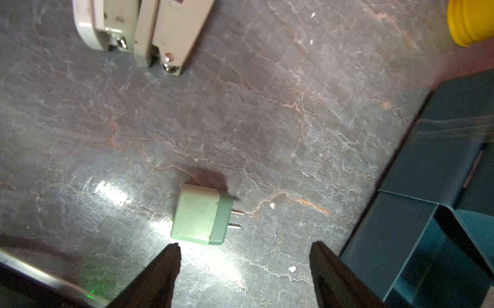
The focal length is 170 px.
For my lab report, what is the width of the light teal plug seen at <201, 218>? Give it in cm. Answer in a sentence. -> The true width of the light teal plug seen at <201, 218> is 4.5 centimetres.
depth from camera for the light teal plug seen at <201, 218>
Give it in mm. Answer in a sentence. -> From the lens, the light teal plug seen at <201, 218> is about 144 millimetres away.
